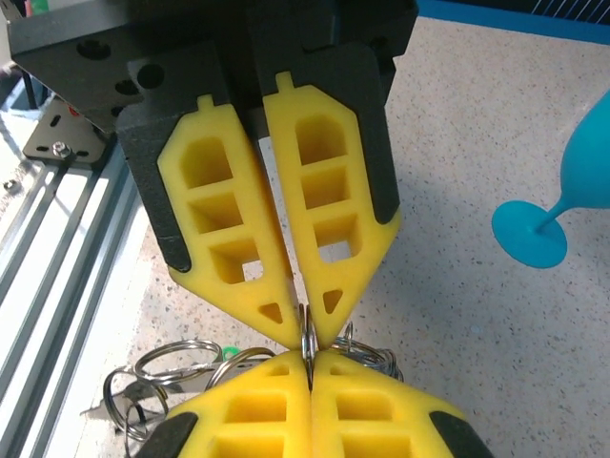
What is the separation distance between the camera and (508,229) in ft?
1.169

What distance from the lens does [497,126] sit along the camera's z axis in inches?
17.04

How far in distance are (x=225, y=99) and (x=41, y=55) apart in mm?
40

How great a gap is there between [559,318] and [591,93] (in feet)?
1.140

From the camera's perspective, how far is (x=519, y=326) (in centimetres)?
30.9

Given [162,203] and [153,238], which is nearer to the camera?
[162,203]

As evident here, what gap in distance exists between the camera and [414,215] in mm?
354

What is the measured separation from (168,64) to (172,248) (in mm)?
43

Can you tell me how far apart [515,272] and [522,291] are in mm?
18

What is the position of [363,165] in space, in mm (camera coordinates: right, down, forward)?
(13, -15, 86)

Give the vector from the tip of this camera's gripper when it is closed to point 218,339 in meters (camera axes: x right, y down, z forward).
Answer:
(-0.066, 0.044, 0.181)

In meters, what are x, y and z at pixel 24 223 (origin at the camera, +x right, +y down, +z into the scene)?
(-0.230, -0.007, 0.301)

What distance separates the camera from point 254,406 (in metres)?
0.072

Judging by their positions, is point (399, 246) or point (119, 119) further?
point (399, 246)

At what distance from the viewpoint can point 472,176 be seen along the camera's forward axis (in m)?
0.388

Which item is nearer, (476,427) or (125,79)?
(125,79)

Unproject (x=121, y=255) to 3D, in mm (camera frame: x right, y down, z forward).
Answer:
(-151, 18, 303)

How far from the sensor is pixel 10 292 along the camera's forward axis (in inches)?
10.78

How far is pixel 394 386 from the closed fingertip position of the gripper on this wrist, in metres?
0.027

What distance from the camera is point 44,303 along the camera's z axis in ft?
0.899

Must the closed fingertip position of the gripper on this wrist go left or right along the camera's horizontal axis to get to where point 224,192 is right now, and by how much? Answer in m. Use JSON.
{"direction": "left", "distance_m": 0.020}

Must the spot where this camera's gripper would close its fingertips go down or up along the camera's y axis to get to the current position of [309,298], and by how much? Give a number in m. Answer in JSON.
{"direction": "up", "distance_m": 0.019}

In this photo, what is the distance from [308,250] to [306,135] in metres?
0.027

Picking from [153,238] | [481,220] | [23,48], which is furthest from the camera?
[481,220]

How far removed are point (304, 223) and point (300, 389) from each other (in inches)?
1.40

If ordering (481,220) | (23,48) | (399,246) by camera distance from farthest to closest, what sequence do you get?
(481,220)
(399,246)
(23,48)

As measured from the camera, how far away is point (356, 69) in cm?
8.3
